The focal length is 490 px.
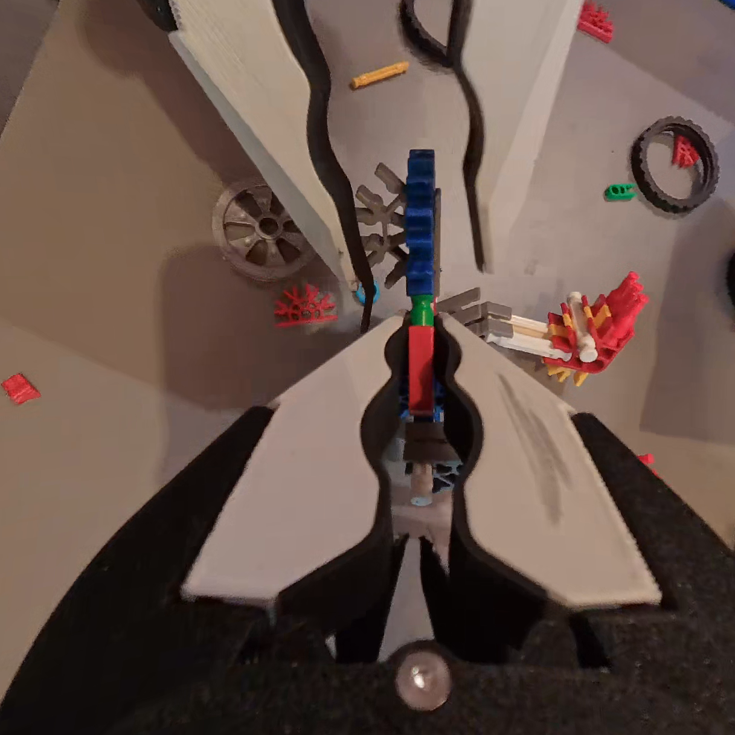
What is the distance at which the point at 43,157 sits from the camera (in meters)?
0.182

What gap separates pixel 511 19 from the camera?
0.282 ft

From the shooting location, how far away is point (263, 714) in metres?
0.050

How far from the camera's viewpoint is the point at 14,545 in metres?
0.166

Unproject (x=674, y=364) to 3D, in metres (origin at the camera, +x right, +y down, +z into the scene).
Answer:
(0.145, -0.001, 0.209)

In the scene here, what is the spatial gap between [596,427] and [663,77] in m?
0.239

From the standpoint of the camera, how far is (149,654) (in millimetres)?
61

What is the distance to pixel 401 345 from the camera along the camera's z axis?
121 mm

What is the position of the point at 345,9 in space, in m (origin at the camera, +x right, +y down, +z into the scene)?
(-0.007, -0.150, 0.207)

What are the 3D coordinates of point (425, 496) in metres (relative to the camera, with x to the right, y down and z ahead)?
(0.018, 0.036, 0.134)

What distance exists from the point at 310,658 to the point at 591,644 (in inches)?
1.33

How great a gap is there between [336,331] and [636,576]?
0.467 ft

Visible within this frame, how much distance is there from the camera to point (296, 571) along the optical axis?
68 mm

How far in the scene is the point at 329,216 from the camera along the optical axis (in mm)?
114

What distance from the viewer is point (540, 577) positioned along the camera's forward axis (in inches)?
2.49
